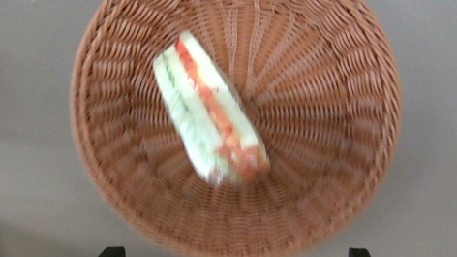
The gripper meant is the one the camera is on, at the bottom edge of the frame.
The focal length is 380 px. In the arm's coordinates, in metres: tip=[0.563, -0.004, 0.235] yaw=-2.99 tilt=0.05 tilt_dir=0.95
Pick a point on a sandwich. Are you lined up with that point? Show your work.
Sandwich: at (209, 111)
Going straight down, the gripper lands at: (256, 172)
Offset right in the image ≈ -0.036 m
Offset up in the image ≈ 0.044 m
Image right, in the arm's axes = (cos(yaw), sin(yaw)) = (cos(-2.99), sin(-2.99)) = (-0.989, -0.151)
Image up, in the arm's axes = (-sin(yaw), cos(yaw)) = (0.151, -0.989)
Move = offset right × image right + offset up × image up = -0.036 × (-0.989, -0.151) + 0.044 × (0.151, -0.989) = (0.042, -0.038) m
Goal = tip + move = (0.563, -0.004) + (0.042, -0.038) = (0.605, -0.042) m
Length of the move = √(0.042² + (-0.038)²) = 0.057 m
Lined up (within 0.02 m)? 0.057 ≥ 0.02, so no
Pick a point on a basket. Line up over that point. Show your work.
Basket: at (343, 22)
Going straight down, the gripper lands at: (256, 172)
Offset right in the image ≈ 0.074 m
Offset up in the image ≈ 0.112 m
Image right, in the arm's axes = (cos(yaw), sin(yaw)) = (cos(-2.99), sin(-2.99)) = (-0.989, -0.151)
Image up, in the arm's axes = (-sin(yaw), cos(yaw)) = (0.151, -0.989)
Move = offset right × image right + offset up × image up = 0.074 × (-0.989, -0.151) + 0.112 × (0.151, -0.989) = (-0.056, -0.122) m
Goal = tip + move = (0.563, -0.004) + (-0.056, -0.122) = (0.507, -0.126) m
Length of the move = √((-0.056)² + (-0.122)²) = 0.134 m
Lined up already (within 0.02 m)? 0.134 ≥ 0.02, so no
